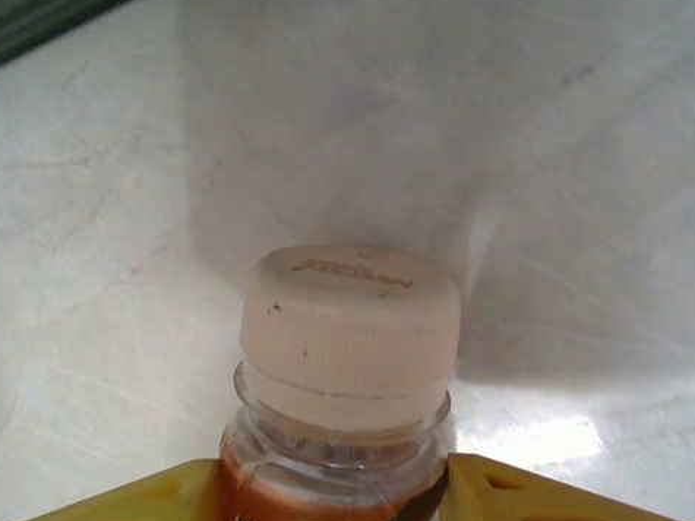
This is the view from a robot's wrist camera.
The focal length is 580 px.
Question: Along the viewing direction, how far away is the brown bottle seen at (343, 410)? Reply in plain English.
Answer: The brown bottle seen at (343, 410) sits 0.074 m from the camera.

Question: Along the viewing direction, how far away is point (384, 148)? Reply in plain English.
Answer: Point (384, 148) sits 0.095 m from the camera.

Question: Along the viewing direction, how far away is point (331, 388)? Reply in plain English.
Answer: Point (331, 388) sits 0.073 m from the camera.

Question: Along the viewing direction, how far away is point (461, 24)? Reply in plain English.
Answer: Point (461, 24) sits 0.086 m from the camera.

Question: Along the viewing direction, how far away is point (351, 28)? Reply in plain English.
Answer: Point (351, 28) sits 0.090 m from the camera.

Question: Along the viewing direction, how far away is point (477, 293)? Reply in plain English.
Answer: Point (477, 293) sits 0.100 m from the camera.

